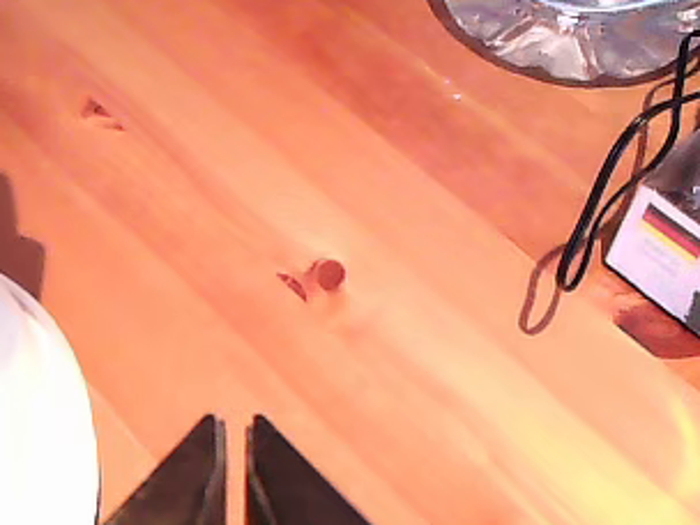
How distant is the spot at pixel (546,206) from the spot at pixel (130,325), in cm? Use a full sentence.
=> The distance from the spot at pixel (130,325) to the spot at pixel (546,206) is 19.9cm.
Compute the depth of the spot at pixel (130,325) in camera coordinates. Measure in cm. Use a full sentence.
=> Judging by eye, the spot at pixel (130,325) is 42.6cm from the camera.
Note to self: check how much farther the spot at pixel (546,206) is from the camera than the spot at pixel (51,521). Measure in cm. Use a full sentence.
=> Along the optical axis, the spot at pixel (546,206) lies beyond the spot at pixel (51,521) by 13.1cm.
